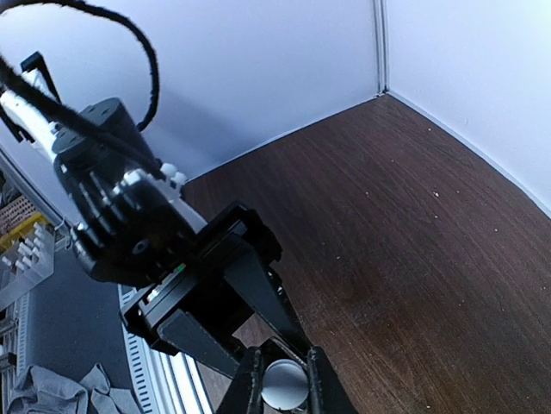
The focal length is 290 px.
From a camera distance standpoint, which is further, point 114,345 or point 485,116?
point 485,116

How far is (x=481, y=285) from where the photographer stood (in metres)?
0.382

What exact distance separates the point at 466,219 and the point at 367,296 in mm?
241

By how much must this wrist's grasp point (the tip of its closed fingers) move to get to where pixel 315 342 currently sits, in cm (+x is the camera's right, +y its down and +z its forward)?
(5.1, 14.7, 30.4)

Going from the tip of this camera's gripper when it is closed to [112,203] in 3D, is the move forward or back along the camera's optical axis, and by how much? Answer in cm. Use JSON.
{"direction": "back", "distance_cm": 1.7}

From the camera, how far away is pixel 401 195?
1.750 feet

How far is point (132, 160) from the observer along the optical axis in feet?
0.313

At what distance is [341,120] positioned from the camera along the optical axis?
2.383 ft

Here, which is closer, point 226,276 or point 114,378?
point 226,276

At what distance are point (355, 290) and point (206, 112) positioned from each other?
50.8 cm

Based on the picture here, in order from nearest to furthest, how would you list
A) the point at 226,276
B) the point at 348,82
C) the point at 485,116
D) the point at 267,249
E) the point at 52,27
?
the point at 226,276
the point at 267,249
the point at 52,27
the point at 485,116
the point at 348,82

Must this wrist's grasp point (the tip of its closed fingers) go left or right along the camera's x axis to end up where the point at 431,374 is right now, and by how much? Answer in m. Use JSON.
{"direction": "right", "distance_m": 0.211}

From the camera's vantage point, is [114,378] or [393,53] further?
[393,53]

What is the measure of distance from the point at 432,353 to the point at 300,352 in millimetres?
337

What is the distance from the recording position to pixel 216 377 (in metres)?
0.385

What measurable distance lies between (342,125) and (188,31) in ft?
1.405

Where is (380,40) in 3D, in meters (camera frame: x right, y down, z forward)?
(0.281, -0.458, 0.696)

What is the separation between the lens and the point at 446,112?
629 mm

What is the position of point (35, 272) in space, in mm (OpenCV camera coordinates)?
(-634, 176, 561)

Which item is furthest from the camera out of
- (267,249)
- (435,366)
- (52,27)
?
(52,27)

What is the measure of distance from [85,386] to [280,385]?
1.800ft

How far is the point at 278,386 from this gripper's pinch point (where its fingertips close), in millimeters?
26

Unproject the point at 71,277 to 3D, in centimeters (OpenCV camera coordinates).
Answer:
(-50.3, 17.4, 56.9)

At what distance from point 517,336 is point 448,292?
14.3 centimetres

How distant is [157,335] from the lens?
0.134 meters

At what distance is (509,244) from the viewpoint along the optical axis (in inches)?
16.08

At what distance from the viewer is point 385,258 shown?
460mm
